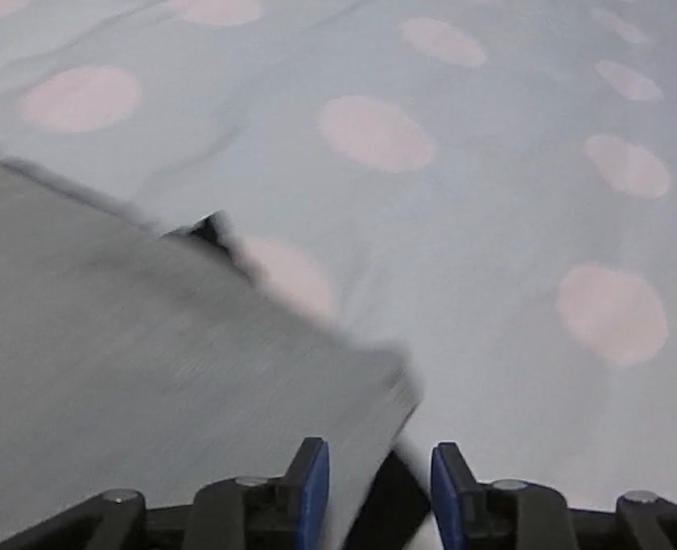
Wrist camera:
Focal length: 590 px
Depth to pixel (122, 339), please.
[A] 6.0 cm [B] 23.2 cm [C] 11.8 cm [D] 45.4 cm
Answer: [B]
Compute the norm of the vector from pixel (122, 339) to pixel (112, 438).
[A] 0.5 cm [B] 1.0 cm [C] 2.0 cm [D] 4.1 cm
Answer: [D]
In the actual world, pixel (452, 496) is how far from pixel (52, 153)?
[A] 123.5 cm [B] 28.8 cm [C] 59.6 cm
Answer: [B]
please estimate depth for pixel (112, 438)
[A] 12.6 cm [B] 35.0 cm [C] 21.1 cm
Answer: [C]
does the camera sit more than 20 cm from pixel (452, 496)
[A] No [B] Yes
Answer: [A]
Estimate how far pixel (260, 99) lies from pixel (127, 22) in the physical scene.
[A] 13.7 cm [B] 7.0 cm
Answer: [A]
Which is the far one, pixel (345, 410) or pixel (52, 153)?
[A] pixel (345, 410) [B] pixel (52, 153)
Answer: [B]
